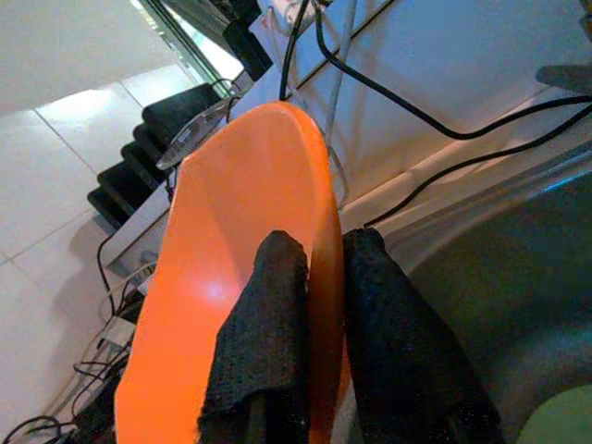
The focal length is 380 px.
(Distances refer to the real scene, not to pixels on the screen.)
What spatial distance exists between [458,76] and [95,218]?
0.83 meters

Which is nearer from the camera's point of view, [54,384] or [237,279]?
[237,279]

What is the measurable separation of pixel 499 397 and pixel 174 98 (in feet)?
2.19

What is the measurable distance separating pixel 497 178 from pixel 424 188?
0.292 ft

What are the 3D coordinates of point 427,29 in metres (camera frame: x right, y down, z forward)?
(0.128, -0.180, 0.351)

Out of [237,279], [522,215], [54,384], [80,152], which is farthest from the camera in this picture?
[80,152]

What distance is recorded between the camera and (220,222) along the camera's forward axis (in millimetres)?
221

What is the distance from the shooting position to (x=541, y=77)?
0.919ft

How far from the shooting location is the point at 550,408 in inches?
12.73

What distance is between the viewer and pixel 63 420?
2.039 feet

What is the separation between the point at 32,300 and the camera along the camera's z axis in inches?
28.31

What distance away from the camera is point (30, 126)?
0.87m

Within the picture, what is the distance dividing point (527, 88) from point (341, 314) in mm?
371

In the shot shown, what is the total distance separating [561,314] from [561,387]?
63 millimetres

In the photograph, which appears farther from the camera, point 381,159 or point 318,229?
point 381,159

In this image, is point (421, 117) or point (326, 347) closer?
point (326, 347)

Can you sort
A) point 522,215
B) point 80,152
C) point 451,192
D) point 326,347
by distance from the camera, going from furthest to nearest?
point 80,152 > point 451,192 > point 522,215 > point 326,347

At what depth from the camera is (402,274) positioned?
0.08m

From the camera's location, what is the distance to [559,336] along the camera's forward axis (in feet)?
1.11

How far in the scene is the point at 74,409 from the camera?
633 millimetres

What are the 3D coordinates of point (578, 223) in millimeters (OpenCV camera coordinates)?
(233, 5, 299)

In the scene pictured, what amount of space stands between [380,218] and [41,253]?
706mm

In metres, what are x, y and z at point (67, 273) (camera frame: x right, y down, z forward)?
(-0.483, 0.120, 0.782)
